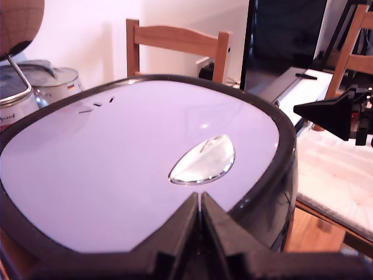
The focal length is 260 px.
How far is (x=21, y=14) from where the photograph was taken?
1.909 feet

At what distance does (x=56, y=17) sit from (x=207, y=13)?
0.735 metres

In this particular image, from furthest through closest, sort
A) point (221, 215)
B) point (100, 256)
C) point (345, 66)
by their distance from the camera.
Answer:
point (345, 66) > point (221, 215) > point (100, 256)

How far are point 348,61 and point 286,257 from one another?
1.078 metres

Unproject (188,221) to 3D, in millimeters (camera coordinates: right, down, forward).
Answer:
(0, 31, 99)

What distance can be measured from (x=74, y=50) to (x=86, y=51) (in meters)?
0.038

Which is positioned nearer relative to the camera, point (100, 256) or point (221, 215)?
point (100, 256)

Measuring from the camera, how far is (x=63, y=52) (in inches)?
29.01

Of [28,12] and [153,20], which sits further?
[153,20]

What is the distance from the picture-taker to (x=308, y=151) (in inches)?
38.06

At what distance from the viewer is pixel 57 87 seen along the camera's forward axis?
1.705 ft

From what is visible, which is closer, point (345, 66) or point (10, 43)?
point (10, 43)

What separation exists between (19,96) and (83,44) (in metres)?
0.367

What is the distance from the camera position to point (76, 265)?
56 mm

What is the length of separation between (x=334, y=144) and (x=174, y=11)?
2.619 ft

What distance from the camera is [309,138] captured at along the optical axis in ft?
3.385

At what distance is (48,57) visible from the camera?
2.325ft

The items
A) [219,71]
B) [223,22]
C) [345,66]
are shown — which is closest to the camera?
[219,71]

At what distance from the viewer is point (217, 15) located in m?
1.286

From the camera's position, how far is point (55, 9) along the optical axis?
0.682 m

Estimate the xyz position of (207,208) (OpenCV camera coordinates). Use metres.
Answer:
(0.008, 0.029, 0.110)

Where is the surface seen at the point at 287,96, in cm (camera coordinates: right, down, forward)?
(56.7, -24.8, 151.3)

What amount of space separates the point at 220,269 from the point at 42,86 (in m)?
0.538
